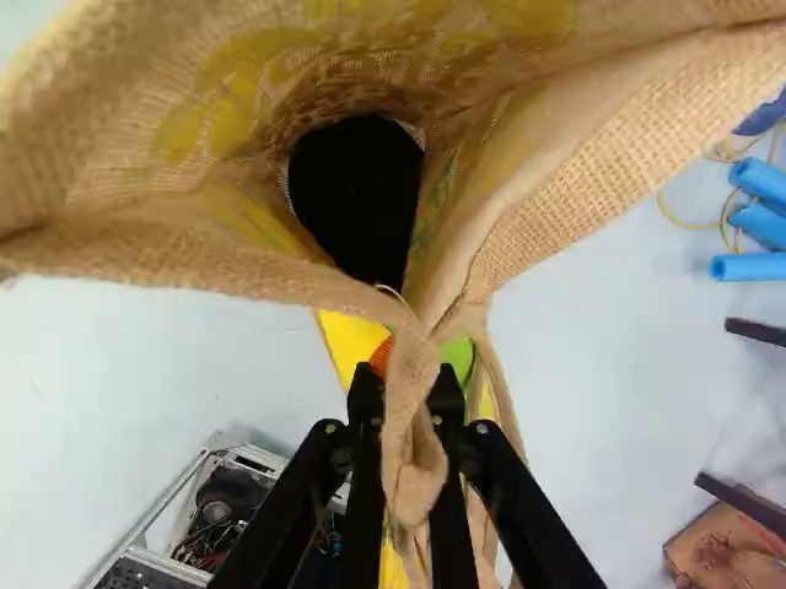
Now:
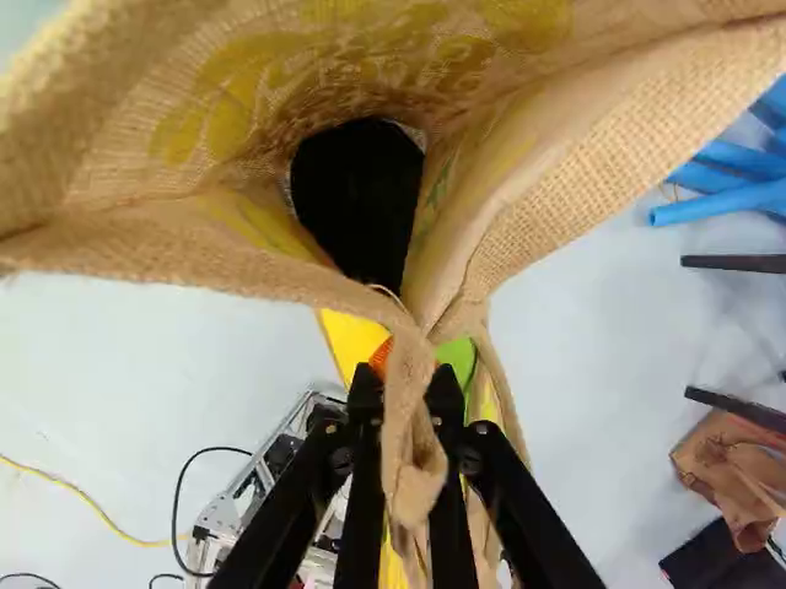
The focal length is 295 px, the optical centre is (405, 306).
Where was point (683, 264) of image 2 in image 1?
[727, 329]
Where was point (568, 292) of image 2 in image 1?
[589, 347]
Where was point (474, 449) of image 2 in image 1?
on the gripper
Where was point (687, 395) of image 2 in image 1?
[696, 483]
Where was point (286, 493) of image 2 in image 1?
on the gripper
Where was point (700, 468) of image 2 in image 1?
[698, 569]
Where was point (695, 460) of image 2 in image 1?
[693, 560]
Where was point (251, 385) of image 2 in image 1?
[125, 423]
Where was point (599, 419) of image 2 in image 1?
[597, 505]
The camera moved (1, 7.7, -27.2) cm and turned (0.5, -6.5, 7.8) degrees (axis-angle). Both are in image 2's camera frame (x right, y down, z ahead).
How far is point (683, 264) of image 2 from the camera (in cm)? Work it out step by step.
In image 1: (727, 329)
Lens distortion: too large to triangulate
Depth by eye: about 85.6 cm
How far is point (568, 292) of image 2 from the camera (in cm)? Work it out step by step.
In image 1: (589, 347)
Lens distortion: small
Without the rotation = (589, 347) rotated by (-0.5, 6.5, -7.8) degrees = (644, 323)
Disparity in x = 644 - 568 = 76 px
Pixels from centre = 644 - 405 = 239 px
Depth = (focal length * move right - pixels from centre * move ahead) / disparity = (295 * 1 - 239 * (-27.2)) / 76 = (295 - (-6500.8)) / 76 = 6795.8 / 76 = 89.4 cm
